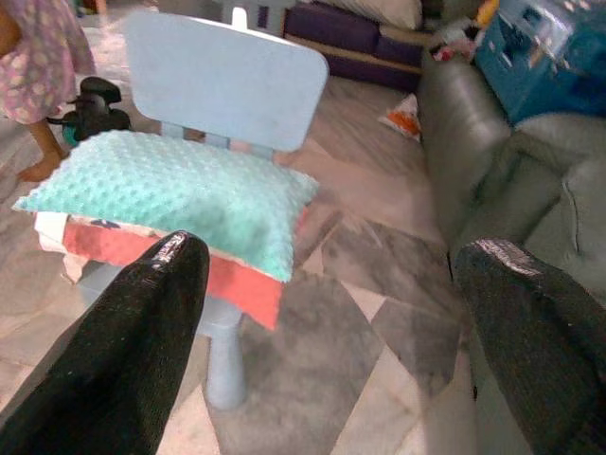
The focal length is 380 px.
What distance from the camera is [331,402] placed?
887mm

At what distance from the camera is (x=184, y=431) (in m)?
0.796

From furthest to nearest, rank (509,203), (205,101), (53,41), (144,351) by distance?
(53,41), (509,203), (205,101), (144,351)

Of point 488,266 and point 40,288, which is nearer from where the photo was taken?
point 488,266

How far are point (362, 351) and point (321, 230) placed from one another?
43.9 centimetres

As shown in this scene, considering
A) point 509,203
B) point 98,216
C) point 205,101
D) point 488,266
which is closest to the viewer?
point 488,266

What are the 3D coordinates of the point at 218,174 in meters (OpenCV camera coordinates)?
(-0.148, -0.079, 0.654)

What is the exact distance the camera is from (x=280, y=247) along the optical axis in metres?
0.605

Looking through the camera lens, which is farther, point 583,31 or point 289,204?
point 583,31

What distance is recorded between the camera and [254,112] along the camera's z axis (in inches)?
28.82

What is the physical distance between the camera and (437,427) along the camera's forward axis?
88.5 centimetres

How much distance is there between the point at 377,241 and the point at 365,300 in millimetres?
260

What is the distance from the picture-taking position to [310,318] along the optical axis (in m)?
1.040

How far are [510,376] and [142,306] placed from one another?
2.91 inches

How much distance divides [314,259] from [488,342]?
1.113 meters

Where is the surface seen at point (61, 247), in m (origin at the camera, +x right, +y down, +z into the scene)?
(-0.390, 0.041, 0.615)

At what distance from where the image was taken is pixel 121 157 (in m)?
0.649

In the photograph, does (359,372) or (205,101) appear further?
(359,372)

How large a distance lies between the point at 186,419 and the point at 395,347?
53.4 centimetres

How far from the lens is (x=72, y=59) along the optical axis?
1225mm

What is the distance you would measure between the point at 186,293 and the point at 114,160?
0.637 metres

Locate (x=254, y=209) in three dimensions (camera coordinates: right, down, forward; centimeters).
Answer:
(-8.3, -2.1, 62.2)

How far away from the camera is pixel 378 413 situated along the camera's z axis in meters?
0.886
